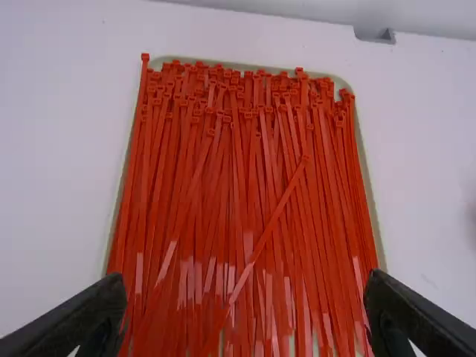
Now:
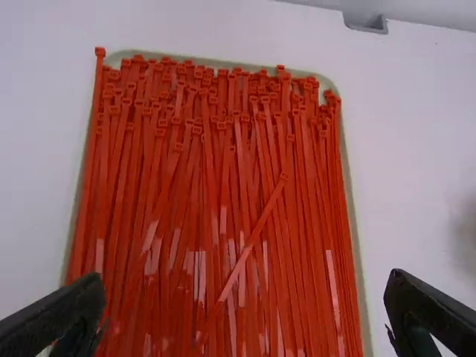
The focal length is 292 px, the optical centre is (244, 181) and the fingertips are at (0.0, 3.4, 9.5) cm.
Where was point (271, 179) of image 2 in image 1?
[293, 162]
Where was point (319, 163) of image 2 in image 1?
[337, 150]
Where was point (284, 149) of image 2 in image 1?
[304, 135]
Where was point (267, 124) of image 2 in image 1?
[288, 114]
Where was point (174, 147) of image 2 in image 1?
[207, 132]
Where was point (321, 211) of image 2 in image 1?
[341, 192]
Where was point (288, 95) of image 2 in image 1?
[307, 92]
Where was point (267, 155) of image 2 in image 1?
[289, 140]
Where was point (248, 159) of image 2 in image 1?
[272, 145]
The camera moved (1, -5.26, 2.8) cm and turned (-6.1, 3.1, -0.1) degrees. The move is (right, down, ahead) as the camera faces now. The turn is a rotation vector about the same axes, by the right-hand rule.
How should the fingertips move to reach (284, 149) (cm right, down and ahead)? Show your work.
In image 1: (304, 135)
Lens distortion: small
Without the rotation = (304, 135) rotated by (6.1, -3.1, 0.1) degrees = (289, 103)
Shift in y = 103 − 149 = -46 px
Pixels from centre = 103 − 181 = -78 px
Depth = (focal length × move down − pixels from centre × move ahead) ÷ shift = (292 × (-5.26) − (-78) × 2.8) ÷ (-46) = (-1535.92 − (-218.4)) ÷ (-46) = -1317.52 ÷ (-46) = 28.6 cm
Right of the camera = (x − centre x) × depth ÷ focal length = (284 − 244) × 28.6 ÷ 292 = 3.9 cm
Down from the camera = (y − centre y) × depth ÷ focal length = (149 − 181) × 28.6 ÷ 292 = -3.1 cm
Offset = (right, down, depth) − fingertips = (3.9, -3.1, 28.6) − (0.0, 3.4, 9.5) = (3.9, -6.5, 19.1) cm
Between the fingers? no
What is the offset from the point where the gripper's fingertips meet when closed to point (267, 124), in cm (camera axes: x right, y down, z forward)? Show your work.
In image 1: (288, 114)
Lens distortion: small
Without the rotation = (288, 114) rotated by (6.1, -3.1, 0.1) degrees = (273, 81)
Shift in y = 81 − 124 = -43 px
Pixels from centre = 81 − 181 = -100 px
Depth = (focal length × move down − pixels from centre × move ahead) ÷ shift = (292 × (-5.26) − (-100) × 2.8) ÷ (-43) = (-1535.92 − (-280)) ÷ (-43) = -1255.92 ÷ (-43) = 29.2 cm
Right of the camera = (x − centre x) × depth ÷ focal length = (267 − 244) × 29.2 ÷ 292 = 2.3 cm
Down from the camera = (y − centre y) × depth ÷ focal length = (124 − 181) × 29.2 ÷ 292 = -5.7 cm
Offset = (right, down, depth) − fingertips = (2.3, -5.7, 29.2) − (0.0, 3.4, 9.5) = (2.3, -9.1, 19.7) cm
Between the fingers? no
